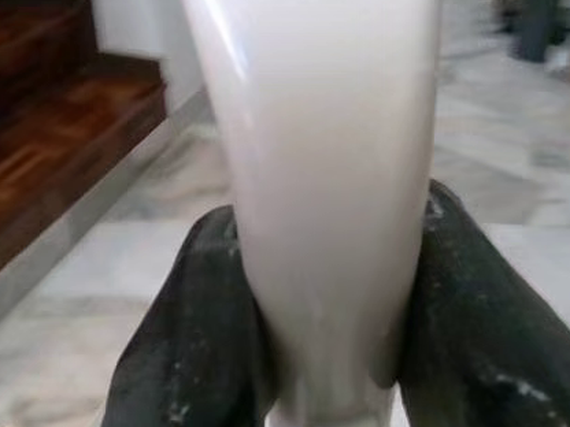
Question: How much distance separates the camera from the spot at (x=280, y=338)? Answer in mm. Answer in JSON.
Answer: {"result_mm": 66}

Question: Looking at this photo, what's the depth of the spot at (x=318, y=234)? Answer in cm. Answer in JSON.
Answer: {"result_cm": 5.8}

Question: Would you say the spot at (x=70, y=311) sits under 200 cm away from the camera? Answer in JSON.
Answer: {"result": true}

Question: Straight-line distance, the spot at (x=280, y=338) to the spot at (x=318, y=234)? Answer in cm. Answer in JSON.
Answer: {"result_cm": 1.6}

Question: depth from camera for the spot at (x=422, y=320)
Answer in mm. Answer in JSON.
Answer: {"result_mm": 65}

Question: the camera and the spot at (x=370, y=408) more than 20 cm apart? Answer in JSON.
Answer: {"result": false}

